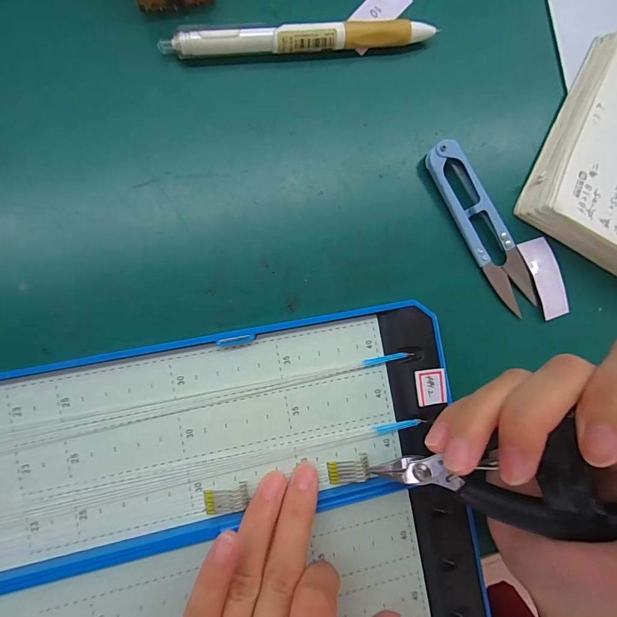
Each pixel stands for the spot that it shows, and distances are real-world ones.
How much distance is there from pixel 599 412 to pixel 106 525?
0.203m

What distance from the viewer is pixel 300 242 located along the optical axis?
0.634 feet

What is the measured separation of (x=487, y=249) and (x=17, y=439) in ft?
0.818

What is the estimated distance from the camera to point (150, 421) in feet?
0.573

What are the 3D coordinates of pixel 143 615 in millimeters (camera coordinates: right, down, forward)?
(-75, 140, 169)

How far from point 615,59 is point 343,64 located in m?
0.156

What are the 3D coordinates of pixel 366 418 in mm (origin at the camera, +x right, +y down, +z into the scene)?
(30, 56, 189)

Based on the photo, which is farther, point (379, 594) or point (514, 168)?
point (514, 168)

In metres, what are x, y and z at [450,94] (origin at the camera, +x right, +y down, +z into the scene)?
(0.081, -0.122, 0.211)

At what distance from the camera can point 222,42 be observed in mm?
182

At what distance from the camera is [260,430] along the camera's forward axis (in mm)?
181

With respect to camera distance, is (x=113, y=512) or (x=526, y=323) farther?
(x=526, y=323)

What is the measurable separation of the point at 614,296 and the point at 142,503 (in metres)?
0.280

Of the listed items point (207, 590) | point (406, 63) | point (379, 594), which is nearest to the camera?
point (207, 590)

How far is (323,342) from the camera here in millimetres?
188

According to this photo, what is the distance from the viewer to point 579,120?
0.209 m

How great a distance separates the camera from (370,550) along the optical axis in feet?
0.611

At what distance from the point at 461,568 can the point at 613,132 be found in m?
0.248

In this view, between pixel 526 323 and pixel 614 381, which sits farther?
pixel 526 323

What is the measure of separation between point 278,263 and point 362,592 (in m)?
0.170

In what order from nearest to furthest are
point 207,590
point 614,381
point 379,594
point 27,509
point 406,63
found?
point 614,381, point 207,590, point 27,509, point 379,594, point 406,63

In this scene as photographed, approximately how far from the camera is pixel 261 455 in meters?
0.181

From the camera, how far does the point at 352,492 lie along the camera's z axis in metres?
0.182
